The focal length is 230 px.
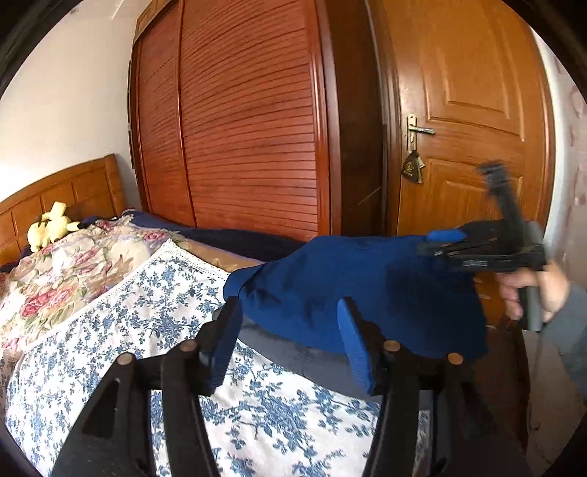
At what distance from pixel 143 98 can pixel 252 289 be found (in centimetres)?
150.7

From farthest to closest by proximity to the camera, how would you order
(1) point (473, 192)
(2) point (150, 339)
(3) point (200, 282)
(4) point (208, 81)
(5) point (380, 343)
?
(1) point (473, 192) → (4) point (208, 81) → (3) point (200, 282) → (2) point (150, 339) → (5) point (380, 343)

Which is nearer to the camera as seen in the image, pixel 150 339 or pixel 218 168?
pixel 150 339

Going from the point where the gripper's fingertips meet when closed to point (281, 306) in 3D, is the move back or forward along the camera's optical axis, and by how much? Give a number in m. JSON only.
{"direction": "forward", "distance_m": 0.163}

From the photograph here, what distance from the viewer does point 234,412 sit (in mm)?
256

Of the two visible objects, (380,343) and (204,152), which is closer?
(380,343)

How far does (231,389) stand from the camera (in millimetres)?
292

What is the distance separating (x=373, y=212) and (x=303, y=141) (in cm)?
45.2

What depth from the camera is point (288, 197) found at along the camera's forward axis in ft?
2.144

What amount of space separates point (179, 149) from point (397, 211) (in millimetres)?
1053

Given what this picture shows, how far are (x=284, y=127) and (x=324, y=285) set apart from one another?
466 mm

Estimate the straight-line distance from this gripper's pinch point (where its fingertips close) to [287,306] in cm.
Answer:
16.6

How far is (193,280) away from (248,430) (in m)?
0.406

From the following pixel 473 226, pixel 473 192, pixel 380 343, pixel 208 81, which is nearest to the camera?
pixel 380 343

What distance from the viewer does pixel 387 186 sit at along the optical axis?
94.4 centimetres

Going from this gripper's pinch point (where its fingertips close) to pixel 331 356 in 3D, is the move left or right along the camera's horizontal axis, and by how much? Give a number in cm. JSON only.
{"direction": "right", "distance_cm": 5.0}

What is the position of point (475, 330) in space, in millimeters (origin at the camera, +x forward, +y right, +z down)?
(172, 201, 94)

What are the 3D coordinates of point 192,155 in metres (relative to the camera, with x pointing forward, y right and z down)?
(0.838, -0.420, -0.377)

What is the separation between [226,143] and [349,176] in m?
0.440

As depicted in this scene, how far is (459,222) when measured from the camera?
827mm

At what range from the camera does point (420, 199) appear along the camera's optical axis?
2.938 ft

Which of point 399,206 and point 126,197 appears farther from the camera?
point 126,197

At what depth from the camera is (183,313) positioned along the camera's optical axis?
0.453 meters

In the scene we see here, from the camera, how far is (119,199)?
4.553 feet

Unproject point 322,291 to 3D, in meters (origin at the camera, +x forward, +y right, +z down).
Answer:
(0.300, 0.041, 0.065)

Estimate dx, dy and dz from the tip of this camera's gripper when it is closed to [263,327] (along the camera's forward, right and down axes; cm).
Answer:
(17.4, -4.0, 8.4)

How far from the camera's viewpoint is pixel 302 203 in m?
0.631
